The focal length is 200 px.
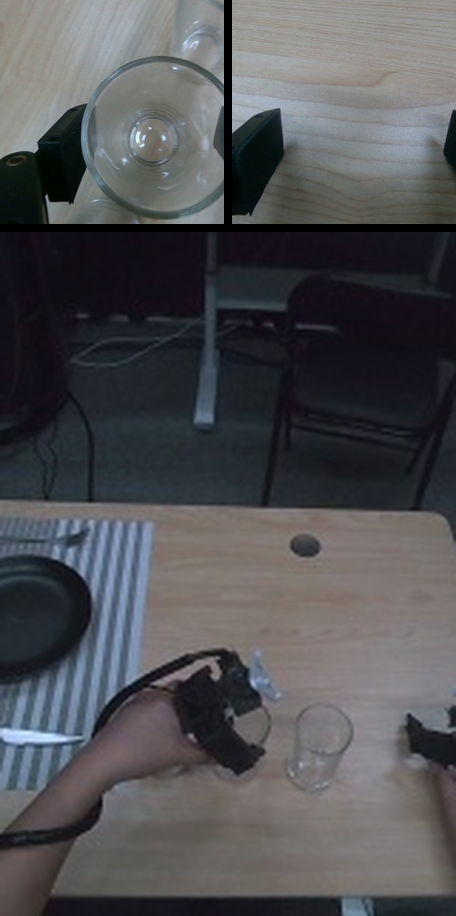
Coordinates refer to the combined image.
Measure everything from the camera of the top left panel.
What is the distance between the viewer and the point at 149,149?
17.4 centimetres

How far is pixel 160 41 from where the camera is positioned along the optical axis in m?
0.20

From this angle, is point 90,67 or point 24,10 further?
point 24,10

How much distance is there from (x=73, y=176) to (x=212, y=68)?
16.5cm

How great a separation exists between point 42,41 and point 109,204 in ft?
0.57

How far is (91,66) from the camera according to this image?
20.6 cm

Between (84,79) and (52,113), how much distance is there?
0.147 ft

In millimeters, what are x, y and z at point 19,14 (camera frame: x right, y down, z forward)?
(-99, -105, 231)

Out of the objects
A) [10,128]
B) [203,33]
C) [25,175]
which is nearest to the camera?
[25,175]

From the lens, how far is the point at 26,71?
0.22 metres

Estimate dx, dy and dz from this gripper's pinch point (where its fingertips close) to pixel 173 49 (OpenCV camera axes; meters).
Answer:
(0.036, -0.069, 0.082)

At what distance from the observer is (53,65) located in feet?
0.70

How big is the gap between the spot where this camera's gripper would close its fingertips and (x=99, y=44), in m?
0.13

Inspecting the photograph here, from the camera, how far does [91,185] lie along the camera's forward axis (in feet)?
0.62

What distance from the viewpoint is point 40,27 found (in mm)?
224

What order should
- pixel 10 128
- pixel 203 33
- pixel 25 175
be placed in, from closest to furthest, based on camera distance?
pixel 25 175, pixel 203 33, pixel 10 128

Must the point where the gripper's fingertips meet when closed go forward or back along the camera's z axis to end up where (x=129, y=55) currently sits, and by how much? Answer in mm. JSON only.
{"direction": "forward", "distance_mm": 90}

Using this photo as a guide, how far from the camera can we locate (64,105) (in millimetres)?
205

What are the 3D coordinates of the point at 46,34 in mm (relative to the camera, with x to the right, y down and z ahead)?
(-68, -81, 221)

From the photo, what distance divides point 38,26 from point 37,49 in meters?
0.03

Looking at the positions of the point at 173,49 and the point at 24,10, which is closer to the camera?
the point at 173,49

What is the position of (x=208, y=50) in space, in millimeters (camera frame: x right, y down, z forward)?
(94, -60, 187)

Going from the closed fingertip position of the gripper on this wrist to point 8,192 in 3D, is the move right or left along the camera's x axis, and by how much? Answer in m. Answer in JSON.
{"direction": "left", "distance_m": 0.053}

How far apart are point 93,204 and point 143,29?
0.17m

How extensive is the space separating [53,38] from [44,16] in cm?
2.9

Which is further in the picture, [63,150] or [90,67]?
[90,67]

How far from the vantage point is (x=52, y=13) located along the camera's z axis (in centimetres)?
22.4
